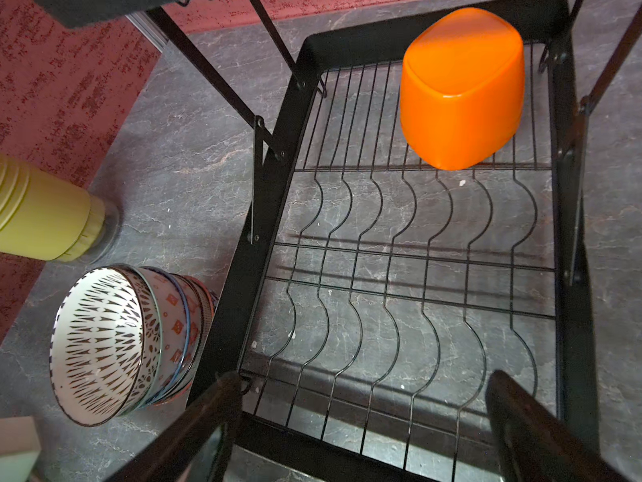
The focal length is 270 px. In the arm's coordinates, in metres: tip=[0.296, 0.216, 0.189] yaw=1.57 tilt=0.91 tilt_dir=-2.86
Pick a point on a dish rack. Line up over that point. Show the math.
Dish rack: at (271, 196)
Going straight down, the gripper lands at: (420, 366)
Error right in the image ≈ -0.142 m
Error up in the image ≈ 0.162 m
Image right, in the arm's axes = (cos(yaw), sin(yaw)) = (cos(1.57), sin(1.57)) = (0.001, 1.000)
Image up, in the arm's axes = (-sin(yaw), cos(yaw)) = (-1.000, 0.001)
Move = error right * image right + error up * image up = -0.142 * (0.001, 1.000) + 0.162 * (-1.000, 0.001) = (-0.162, -0.142) m
New position = tip + move = (0.296, 0.216) + (-0.162, -0.142) = (0.134, 0.074) m
Length of the move = sqrt((-0.162)^2 + (-0.142)^2) = 0.215 m
Lined up to begin with (within 0.02 m)? 0.215 >= 0.02, so no
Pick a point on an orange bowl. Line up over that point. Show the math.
Orange bowl: at (463, 87)
Going straight down, the gripper lands at: (420, 366)
Error right in the image ≈ 0.062 m
Error up in the image ≈ 0.189 m
Image right, in the arm's axes = (cos(yaw), sin(yaw)) = (cos(1.57), sin(1.57)) = (0.001, 1.000)
Image up, in the arm's axes = (-sin(yaw), cos(yaw)) = (-1.000, 0.001)
Move = error right * image right + error up * image up = 0.062 * (0.001, 1.000) + 0.189 * (-1.000, 0.001) = (-0.189, 0.062) m
New position = tip + move = (0.296, 0.216) + (-0.189, 0.062) = (0.107, 0.278) m
Length of the move = sqrt((-0.189)^2 + 0.062^2) = 0.199 m
Lined up to begin with (within 0.02 m)? 0.199 >= 0.02, so no
